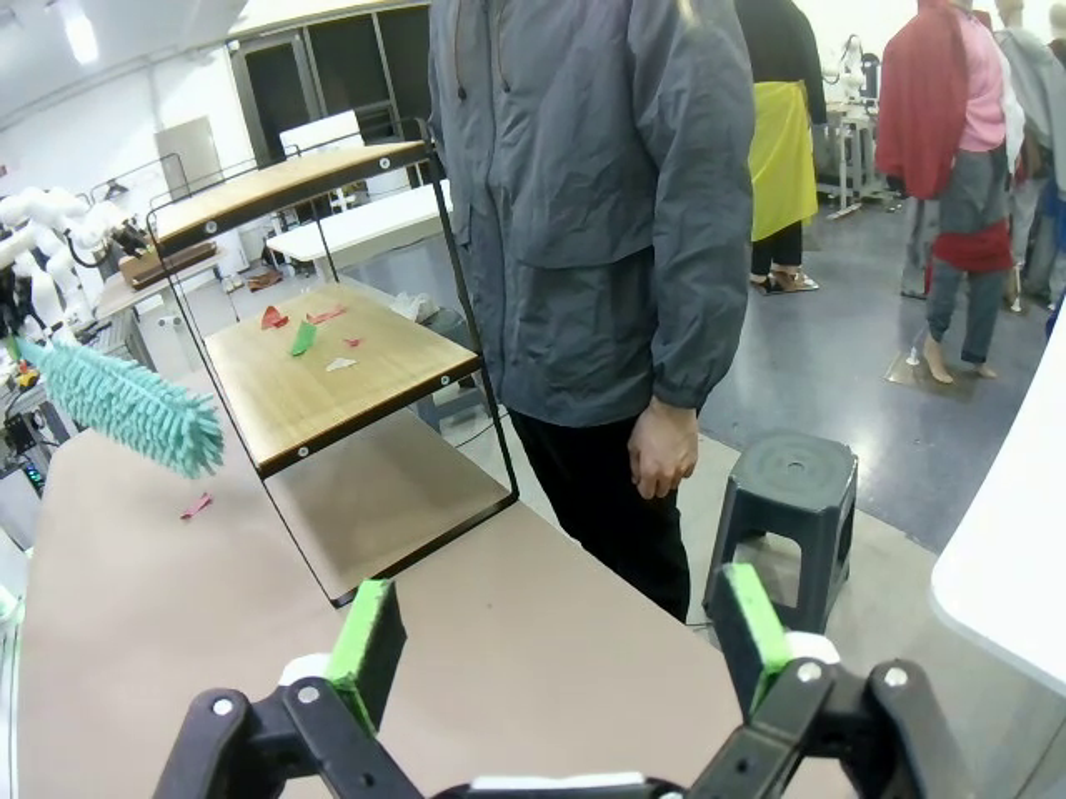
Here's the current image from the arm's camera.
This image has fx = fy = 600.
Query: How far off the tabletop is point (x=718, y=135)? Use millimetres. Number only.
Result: 306
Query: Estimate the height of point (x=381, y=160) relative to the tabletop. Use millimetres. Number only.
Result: 341
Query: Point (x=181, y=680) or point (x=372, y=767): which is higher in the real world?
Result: point (x=372, y=767)
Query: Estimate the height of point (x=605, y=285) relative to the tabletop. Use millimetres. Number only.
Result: 157
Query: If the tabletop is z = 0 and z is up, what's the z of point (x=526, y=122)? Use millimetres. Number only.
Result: 330
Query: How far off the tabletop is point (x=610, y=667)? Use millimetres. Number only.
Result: 0
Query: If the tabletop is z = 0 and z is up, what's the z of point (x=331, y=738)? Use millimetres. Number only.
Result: 298
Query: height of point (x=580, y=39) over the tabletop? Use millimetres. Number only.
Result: 407
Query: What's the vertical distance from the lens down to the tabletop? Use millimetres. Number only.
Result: 380
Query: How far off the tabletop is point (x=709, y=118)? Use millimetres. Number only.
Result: 322
